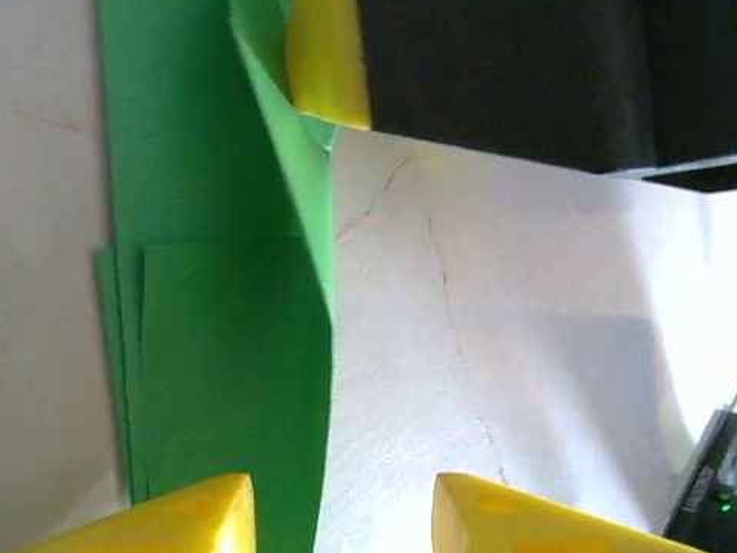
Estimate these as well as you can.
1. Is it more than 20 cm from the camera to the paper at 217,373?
no
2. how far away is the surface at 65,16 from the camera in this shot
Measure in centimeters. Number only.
9.4
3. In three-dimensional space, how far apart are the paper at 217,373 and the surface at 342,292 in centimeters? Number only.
3.9
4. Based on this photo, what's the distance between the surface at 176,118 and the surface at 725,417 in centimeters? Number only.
44.6
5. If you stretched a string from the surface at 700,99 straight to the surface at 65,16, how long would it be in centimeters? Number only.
9.2
